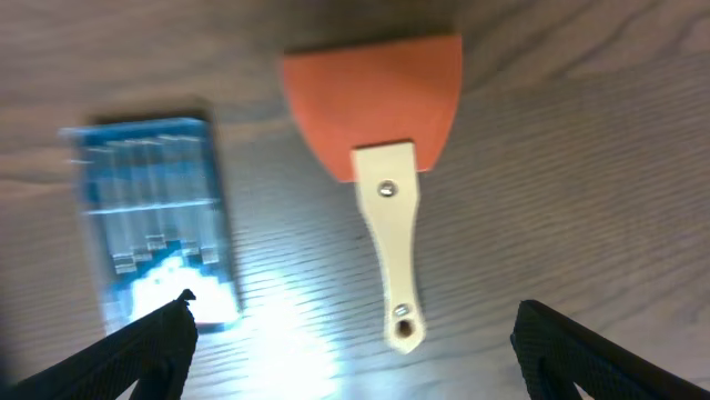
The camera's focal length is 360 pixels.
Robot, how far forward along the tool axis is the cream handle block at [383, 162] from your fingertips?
12 cm
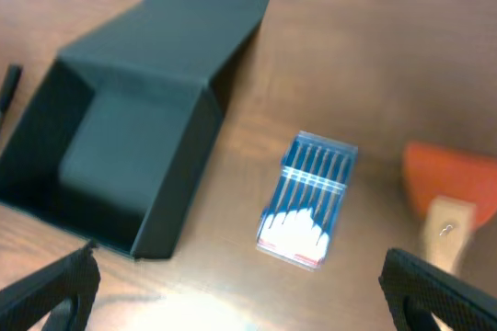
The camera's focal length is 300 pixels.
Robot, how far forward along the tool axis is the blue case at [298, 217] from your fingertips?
20 cm
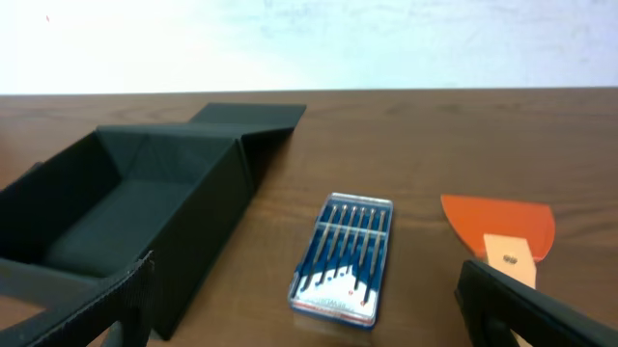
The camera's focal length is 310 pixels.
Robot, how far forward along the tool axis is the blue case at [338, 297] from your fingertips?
12 cm
